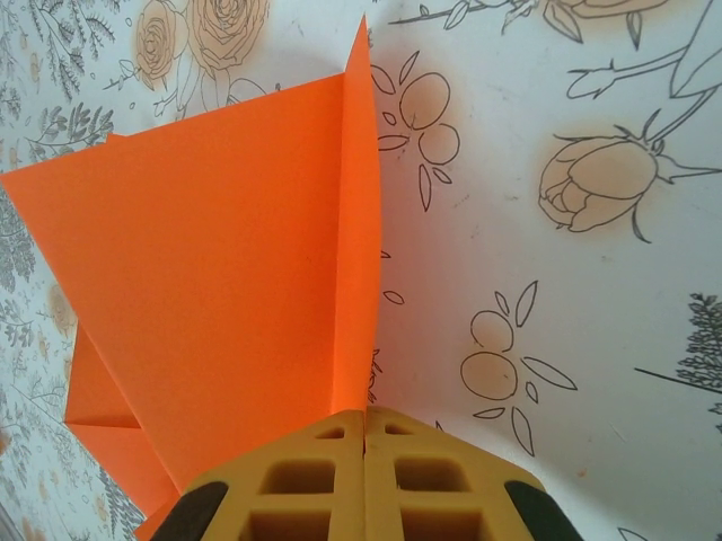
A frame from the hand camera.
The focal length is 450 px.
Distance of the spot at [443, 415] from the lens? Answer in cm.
Maybe 10.5 centimetres.
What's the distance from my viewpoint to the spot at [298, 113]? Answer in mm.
The spot at [298, 113] sits about 102 millimetres away.
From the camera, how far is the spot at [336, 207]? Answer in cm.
About 10.8 centimetres.
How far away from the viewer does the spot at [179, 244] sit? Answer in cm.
About 10.5 centimetres.
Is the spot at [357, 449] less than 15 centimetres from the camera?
Yes.
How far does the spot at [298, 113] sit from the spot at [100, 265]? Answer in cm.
That's roughly 5.8 centimetres.
